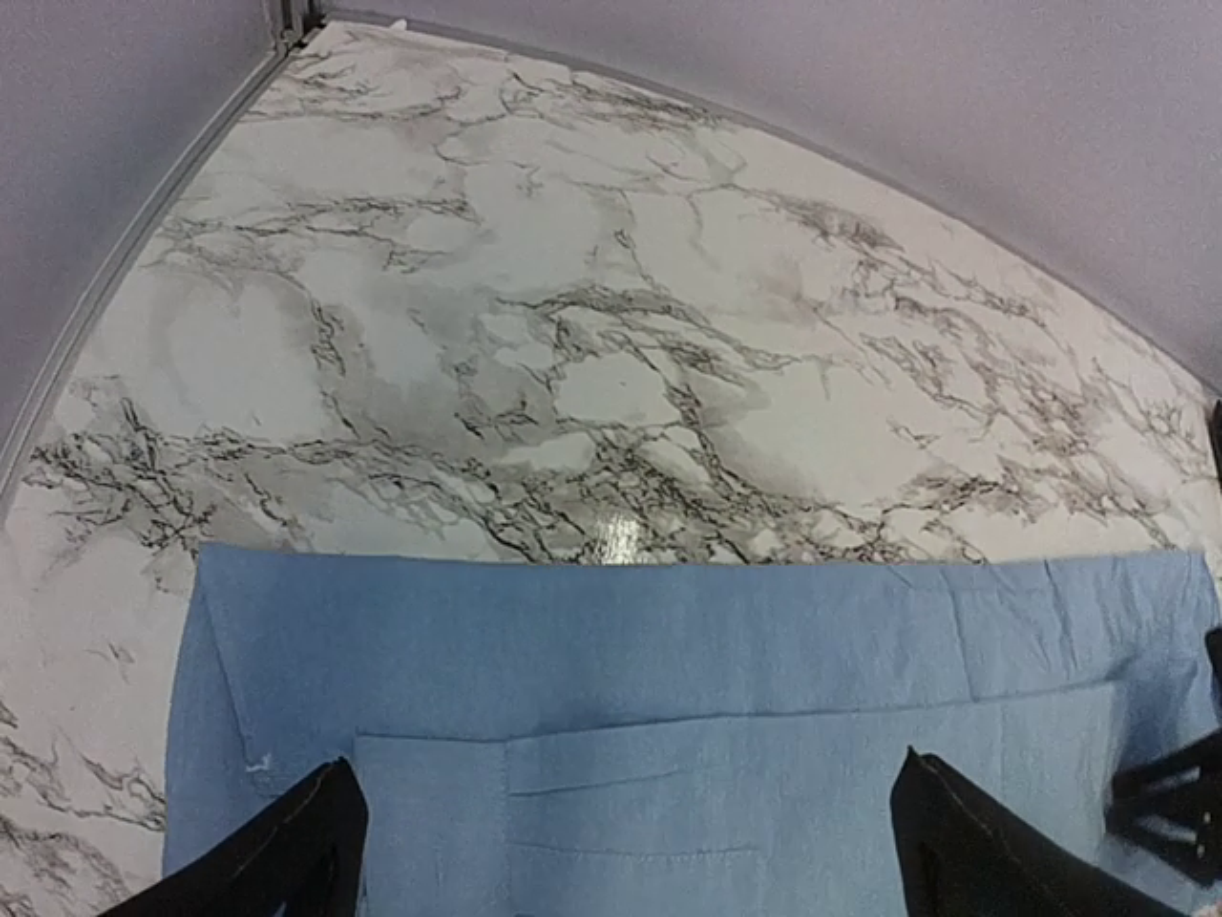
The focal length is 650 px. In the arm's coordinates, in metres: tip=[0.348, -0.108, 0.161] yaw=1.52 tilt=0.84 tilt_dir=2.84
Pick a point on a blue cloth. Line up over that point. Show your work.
Blue cloth: at (575, 740)
Going straight down, the gripper lands at: (529, 751)
Error right in the picture ≈ 0.019 m
Error up in the picture ≈ 0.005 m
Picture right, in the arm's axes = (cos(yaw), sin(yaw)) = (cos(1.52), sin(1.52)) = (0.051, 0.999)
Picture up, in the arm's axes = (-sin(yaw), cos(yaw)) = (-0.999, 0.051)
Move = error right × picture right + error up × picture up = 0.019 × (0.051, 0.999) + 0.005 × (-0.999, 0.051) = (-0.004, 0.019) m
Goal = tip + move = (0.348, -0.108) + (-0.004, 0.019) = (0.344, -0.089) m
Length of the move = √((-0.004)² + 0.019²) = 0.019 m
Lined up already (within 0.02 m)? 0.019 < 0.02, so yes
